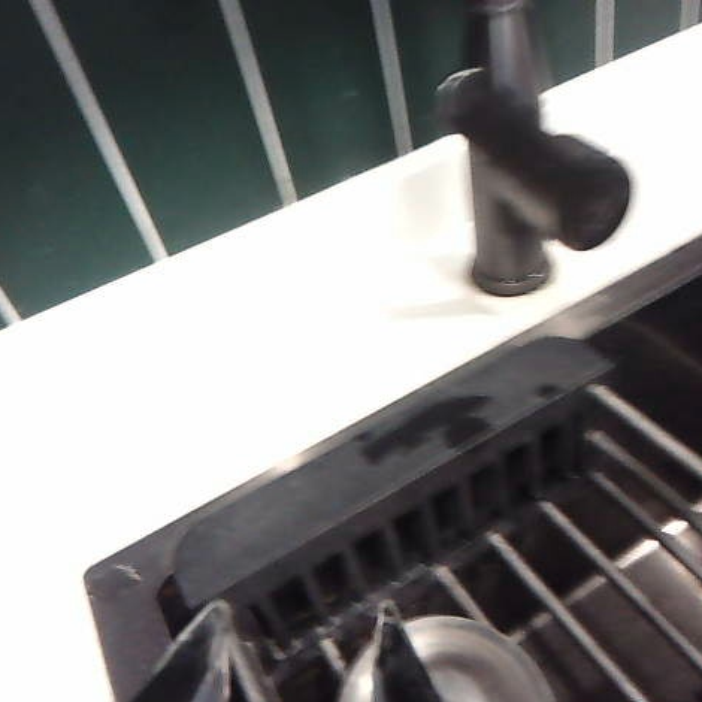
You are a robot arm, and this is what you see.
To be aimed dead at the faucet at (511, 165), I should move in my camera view up.
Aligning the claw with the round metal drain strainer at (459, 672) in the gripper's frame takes 4.5 cm right and 16.6 cm down.
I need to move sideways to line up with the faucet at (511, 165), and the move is 6.6 cm right.
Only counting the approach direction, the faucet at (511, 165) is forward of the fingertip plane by 22.2 cm.
